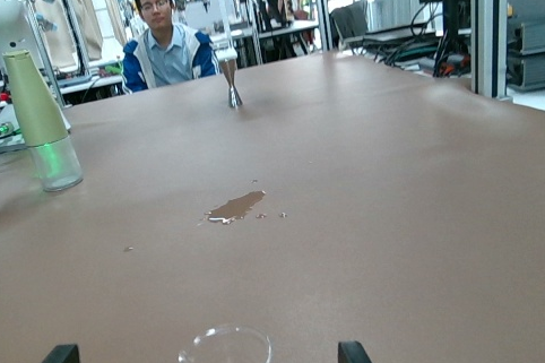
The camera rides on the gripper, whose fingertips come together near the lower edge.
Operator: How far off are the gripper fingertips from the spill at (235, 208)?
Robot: Close to 15.1 inches.
